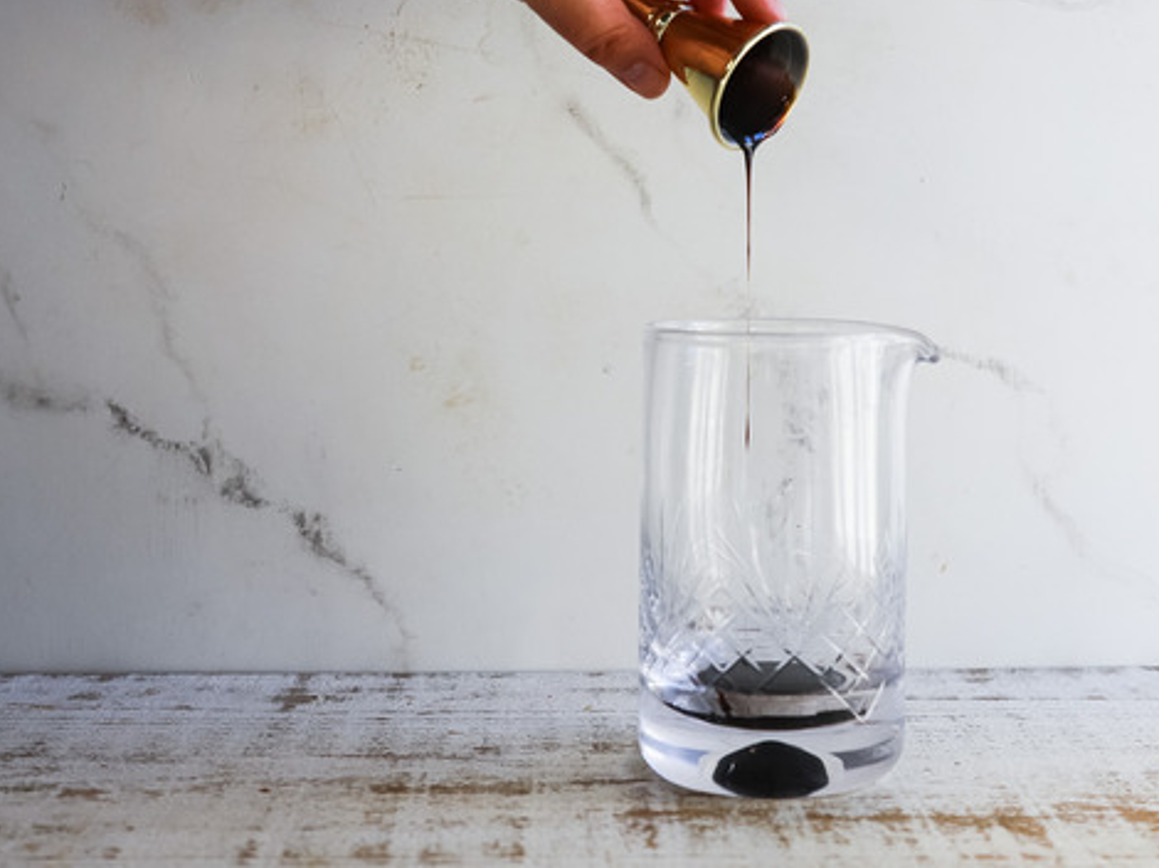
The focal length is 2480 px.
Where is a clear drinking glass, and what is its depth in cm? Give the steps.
Location: (773, 553)
Endpoints: (763, 795), (782, 321)
Size in the image = sqrt((782 - 763)**2 + (795 - 321)**2) = 474 px
True size ~ 15.3 cm
Distance = focal length * true size / size in the image = 2480 * 15.3 / 474 = 80.1 cm
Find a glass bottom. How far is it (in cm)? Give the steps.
Location: (768, 753)
Endpoints: (639, 748), (898, 758)
Size in the image = sqrt((898 - 639)**2 + (758 - 748)**2) = 259 px
True size ~ 8.3 cm
Distance = focal length * true size / size in the image = 2480 * 8.3 / 259 = 79.5 cm
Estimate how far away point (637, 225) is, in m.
0.930
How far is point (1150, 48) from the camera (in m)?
0.937
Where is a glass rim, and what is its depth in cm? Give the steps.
Location: (787, 331)
Endpoints: (647, 329), (938, 348)
Size in the image = sqrt((938 - 647)**2 + (348 - 329)**2) = 292 px
True size ~ 9.6 cm
Distance = focal length * true size / size in the image = 2480 * 9.6 / 292 = 81.5 cm
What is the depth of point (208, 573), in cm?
93.5
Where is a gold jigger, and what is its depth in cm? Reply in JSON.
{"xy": [716, 53], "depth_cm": 77.7}
